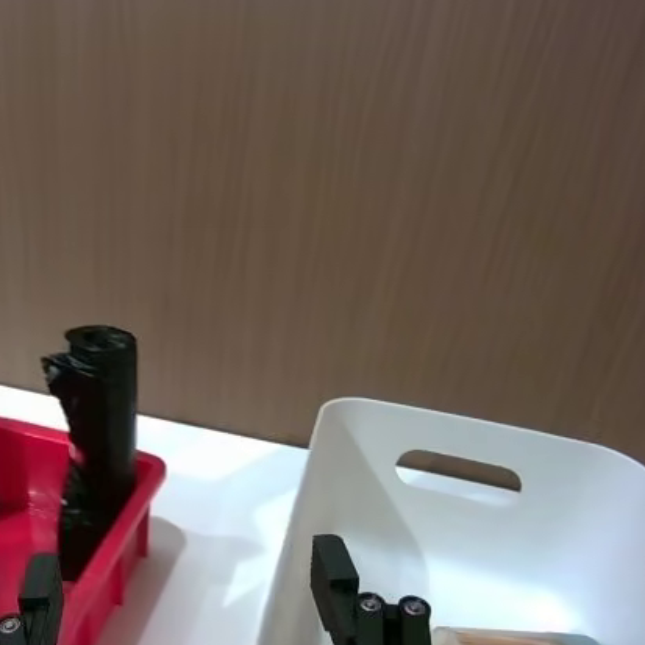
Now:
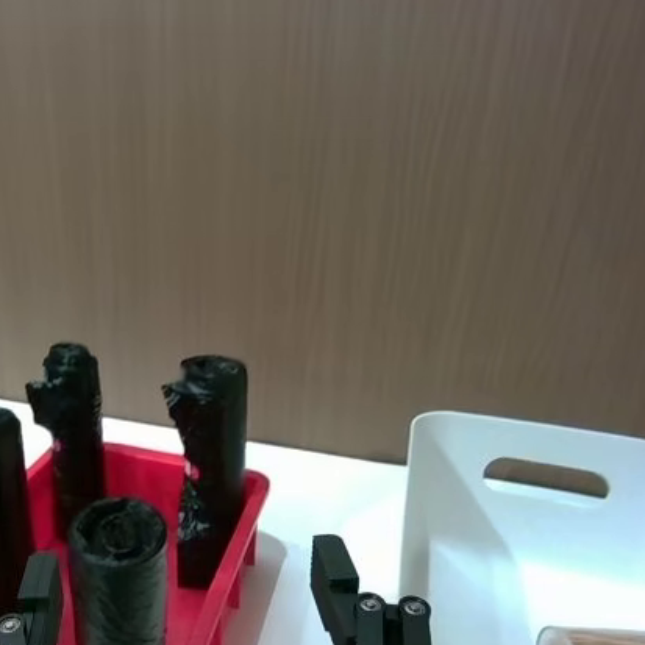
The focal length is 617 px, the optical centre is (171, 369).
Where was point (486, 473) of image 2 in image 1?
[398, 464]
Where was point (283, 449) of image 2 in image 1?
[193, 428]
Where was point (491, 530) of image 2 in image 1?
[400, 523]
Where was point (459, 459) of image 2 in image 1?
[370, 449]
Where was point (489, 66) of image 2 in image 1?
[426, 20]
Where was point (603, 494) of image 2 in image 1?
[517, 489]
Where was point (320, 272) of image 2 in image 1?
[242, 241]
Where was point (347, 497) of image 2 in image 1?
[259, 483]
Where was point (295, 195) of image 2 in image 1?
[217, 155]
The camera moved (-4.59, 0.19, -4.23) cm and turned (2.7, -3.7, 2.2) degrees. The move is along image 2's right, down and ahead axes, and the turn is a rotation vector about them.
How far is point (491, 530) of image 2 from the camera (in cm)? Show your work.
Same point in image 1: (400, 523)
Lens distortion: small
Without the rotation = (400, 523) rotated by (-2.7, 3.7, -2.2) degrees = (456, 549)
Disparity in x = 456 − 491 = -35 px
Pixels from centre = 456 − 171 = 285 px
Depth = (focal length × move right − pixels from centre × move ahead) / disparity = (617 × (-4.59) − 285 × (-4.23)) / (-35) = (-2832.03 − (-1205.55)) / (-35) = -1626.48 / (-35) = 46.5 cm
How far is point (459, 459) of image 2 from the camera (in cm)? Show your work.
Same point in image 1: (370, 449)
Lens distortion: small
Without the rotation = (370, 449) rotated by (-2.7, 3.7, -2.2) degrees = (420, 472)
Disparity in x = 420 − 459 = -39 px
Pixels from centre = 420 − 171 = 249 px
Depth = (focal length × move right − pixels from centre × move ahead) / disparity = (617 × (-4.59) − 249 × (-4.23)) / (-39) = (-2832.03 − (-1053.27)) / (-39) = -1778.76 / (-39) = 45.6 cm
